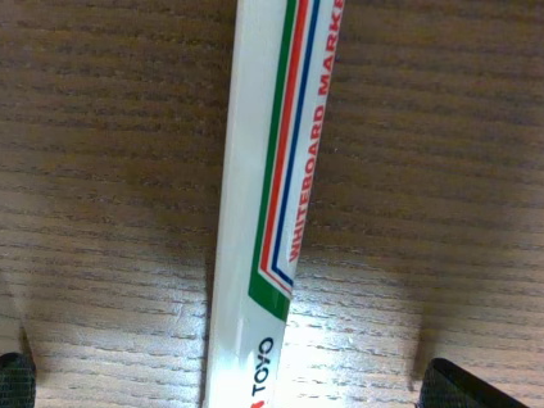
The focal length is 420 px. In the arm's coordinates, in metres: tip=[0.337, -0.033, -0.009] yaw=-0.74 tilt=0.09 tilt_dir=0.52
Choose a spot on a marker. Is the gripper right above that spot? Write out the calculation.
Marker: at (286, 37)
Going straight down, the gripper lands at: (217, 379)
Offset right in the picture ≈ 0.010 m
Offset up in the picture ≈ 0.070 m
Picture right, in the arm's axes = (cos(yaw), sin(yaw)) = (cos(-0.74), sin(-0.74)) = (0.738, -0.674)
Picture up, in the arm's axes = (-sin(yaw), cos(yaw)) = (0.674, 0.738)
Move = offset right × picture right + offset up × picture up = 0.010 × (0.738, -0.674) + 0.070 × (0.674, 0.738) = (0.055, 0.045) m
New position = tip + move = (0.337, -0.033) + (0.055, 0.045) = (0.392, 0.012) m
Distance to move = √(0.055² + 0.045²) = 0.071 m
Lined up (within 0.02 m)? 0.071 ≥ 0.02, so no
